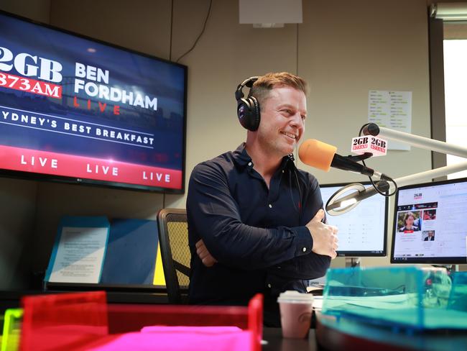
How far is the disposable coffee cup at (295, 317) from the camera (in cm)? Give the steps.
Edges: (295, 291), (295, 339)
True span parallel to the image plane ≈ 8.2 cm
Span in pixels = 339 − 291 = 48 px
Focal length ≈ 510 px
Depth = focal length × true span / span in pixels = 510 × 8.2 / 48 = 87.1 cm
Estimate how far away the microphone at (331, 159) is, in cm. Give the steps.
Edges: (298, 156), (392, 179)
True span parallel to the image plane ≈ 24.1 cm
Span in pixels = √((392 − 298)² + (179 − 156)²) = 97 px
Depth = focal length × true span / span in pixels = 510 × 24.1 / 97 = 126.7 cm
